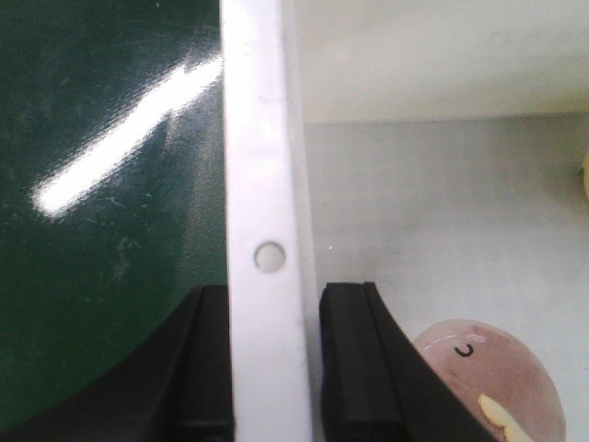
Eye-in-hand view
[INFO] the surface at x=444, y=362 distance from viewpoint: 22.8 cm.
[INFO] camera depth of the surface at x=500, y=151: 33.3 cm.
[INFO] depth reading for the surface at x=491, y=54: 23.7 cm.
[INFO] the surface at x=68, y=373 vs the surface at x=444, y=43 depth delta: 6.8 cm.
[INFO] direct distance the surface at x=444, y=43–the surface at x=444, y=362: 15.6 cm.
[INFO] the surface at x=448, y=405 depth (from camera): 7.1 cm.
[INFO] the surface at x=386, y=146 depth from viewpoint: 32.3 cm.
